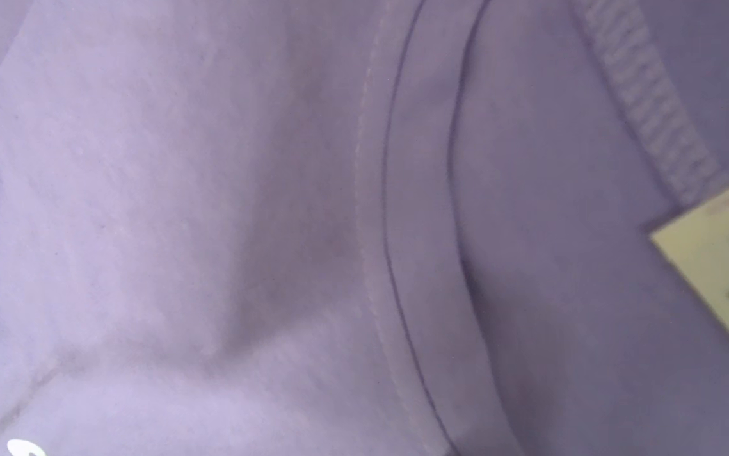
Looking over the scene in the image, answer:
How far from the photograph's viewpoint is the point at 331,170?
0.098m

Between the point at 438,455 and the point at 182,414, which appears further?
the point at 182,414

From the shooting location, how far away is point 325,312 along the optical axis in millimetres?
102

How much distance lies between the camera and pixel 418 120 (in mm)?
90

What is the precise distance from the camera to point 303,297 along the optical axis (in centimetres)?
10.4

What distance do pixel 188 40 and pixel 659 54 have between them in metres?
0.097

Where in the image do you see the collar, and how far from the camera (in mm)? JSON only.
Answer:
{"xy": [394, 199], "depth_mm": 94}

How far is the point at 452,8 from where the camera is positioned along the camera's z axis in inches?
3.38

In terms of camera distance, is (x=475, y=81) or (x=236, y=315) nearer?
(x=475, y=81)

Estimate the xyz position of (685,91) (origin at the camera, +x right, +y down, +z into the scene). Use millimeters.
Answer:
(50, -20, 77)

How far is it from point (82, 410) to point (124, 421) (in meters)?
0.020

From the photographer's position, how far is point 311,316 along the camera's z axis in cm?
10.3

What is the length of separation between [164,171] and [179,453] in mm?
80

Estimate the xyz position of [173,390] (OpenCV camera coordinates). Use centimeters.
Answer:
(-5.7, 4.5, 12.0)

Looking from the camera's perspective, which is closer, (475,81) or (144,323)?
(475,81)

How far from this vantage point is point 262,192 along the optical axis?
104 millimetres

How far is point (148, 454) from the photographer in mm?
128
